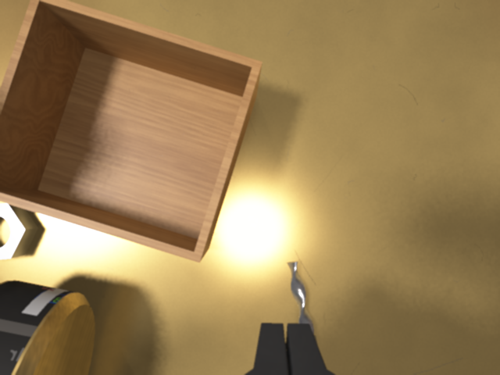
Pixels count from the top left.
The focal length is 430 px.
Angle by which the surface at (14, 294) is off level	77°
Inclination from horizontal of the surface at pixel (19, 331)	53°
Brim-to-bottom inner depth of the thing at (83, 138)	2 inches
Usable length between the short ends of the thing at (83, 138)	3 inches
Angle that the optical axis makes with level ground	87°
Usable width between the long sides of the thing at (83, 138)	3 inches
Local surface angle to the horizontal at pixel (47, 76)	90°
